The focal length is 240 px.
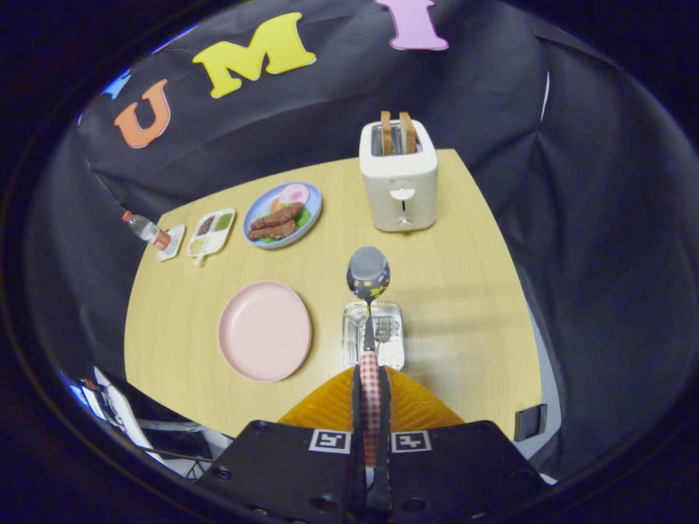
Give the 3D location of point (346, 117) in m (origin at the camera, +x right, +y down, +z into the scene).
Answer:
(-0.028, -0.504, 0.584)

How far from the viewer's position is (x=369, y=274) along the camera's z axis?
16.9cm

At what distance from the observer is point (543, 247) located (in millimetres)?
676

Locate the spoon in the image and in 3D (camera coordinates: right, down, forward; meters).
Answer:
[368,291], at (0.013, 0.024, 0.168)

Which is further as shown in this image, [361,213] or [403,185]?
[361,213]

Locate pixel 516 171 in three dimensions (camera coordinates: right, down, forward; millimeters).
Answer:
(622, -411, 663)

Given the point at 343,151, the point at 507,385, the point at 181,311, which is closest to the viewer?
the point at 507,385

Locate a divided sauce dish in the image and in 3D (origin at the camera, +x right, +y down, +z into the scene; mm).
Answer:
[211, 232], at (-379, -92, 554)

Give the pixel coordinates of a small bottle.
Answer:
(145, 229)

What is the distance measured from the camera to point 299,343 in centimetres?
36.6

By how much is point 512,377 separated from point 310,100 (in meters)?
0.883

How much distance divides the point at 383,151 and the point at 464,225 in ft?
0.731

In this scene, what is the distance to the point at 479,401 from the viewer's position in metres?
0.251

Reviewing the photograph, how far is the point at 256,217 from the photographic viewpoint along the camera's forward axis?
1.773 feet

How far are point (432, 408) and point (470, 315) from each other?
29.3 centimetres

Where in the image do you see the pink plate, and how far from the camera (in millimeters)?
[264, 331], 394 millimeters

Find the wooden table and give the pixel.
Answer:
[460, 291]

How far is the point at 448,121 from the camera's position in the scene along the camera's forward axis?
1.876 feet

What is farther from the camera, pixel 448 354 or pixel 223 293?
pixel 223 293

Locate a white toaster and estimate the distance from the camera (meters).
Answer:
(398, 177), 0.313 meters

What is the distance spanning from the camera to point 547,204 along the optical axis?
1.908ft

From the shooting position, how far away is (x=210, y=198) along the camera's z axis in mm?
687

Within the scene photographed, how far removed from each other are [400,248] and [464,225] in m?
0.140
